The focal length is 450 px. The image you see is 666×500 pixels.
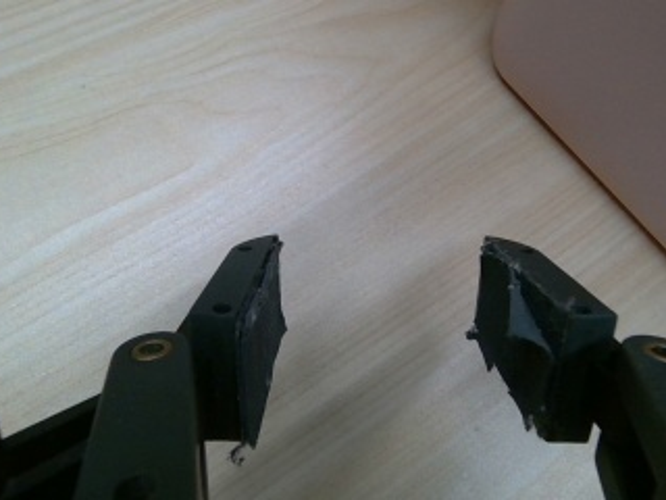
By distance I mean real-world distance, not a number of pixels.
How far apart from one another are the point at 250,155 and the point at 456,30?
129mm

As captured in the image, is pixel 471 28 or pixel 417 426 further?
pixel 471 28

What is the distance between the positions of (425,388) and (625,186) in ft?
0.408

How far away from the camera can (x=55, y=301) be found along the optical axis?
172 millimetres

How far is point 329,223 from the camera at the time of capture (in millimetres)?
192

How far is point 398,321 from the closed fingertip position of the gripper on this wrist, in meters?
0.071

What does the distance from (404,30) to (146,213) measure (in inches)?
6.15

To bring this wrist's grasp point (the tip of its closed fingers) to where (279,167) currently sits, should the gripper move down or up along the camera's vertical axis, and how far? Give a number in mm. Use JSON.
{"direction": "up", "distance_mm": 44}

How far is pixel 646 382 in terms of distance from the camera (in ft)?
0.204

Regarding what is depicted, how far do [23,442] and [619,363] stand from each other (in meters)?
0.090

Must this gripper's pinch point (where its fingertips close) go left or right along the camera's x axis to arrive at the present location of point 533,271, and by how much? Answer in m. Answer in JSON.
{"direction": "right", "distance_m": 0.027}

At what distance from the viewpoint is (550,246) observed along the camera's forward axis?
0.644 ft

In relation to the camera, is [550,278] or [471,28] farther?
[471,28]

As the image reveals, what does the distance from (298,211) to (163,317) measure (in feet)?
0.224

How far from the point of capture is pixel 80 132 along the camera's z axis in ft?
0.649

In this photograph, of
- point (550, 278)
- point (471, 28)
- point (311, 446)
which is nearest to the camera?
point (550, 278)

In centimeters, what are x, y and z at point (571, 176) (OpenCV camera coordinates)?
(11.2, -3.5, 21.0)

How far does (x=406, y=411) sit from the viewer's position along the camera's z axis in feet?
0.551

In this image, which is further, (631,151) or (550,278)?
(631,151)

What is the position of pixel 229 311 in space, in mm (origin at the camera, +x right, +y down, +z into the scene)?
(-17, 10, 77)

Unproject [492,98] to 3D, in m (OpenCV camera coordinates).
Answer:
(0.079, -0.074, 0.221)

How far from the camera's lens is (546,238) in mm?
197

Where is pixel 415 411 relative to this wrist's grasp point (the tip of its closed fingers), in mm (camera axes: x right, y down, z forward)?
(19, 53, 55)

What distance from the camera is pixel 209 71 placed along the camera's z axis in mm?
214

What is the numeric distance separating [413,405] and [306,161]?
0.111m

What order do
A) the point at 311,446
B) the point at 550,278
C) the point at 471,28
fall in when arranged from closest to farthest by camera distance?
the point at 550,278 → the point at 311,446 → the point at 471,28

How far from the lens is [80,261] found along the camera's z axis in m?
0.178
